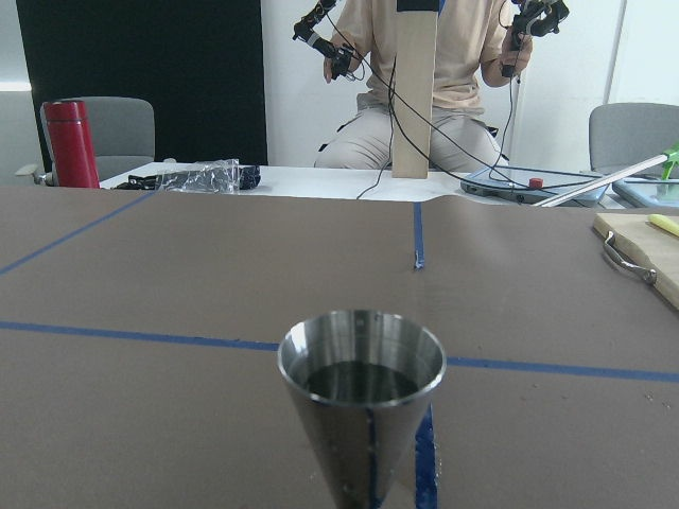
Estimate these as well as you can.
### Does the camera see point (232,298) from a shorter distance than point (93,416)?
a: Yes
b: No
b

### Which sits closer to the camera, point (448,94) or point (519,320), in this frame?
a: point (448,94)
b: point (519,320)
b

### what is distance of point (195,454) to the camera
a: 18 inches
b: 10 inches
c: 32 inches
b

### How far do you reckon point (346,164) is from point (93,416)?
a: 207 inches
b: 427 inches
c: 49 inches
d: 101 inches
c

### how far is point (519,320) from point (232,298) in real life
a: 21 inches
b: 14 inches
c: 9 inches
c

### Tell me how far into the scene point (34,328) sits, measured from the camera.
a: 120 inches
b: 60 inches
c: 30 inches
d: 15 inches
d

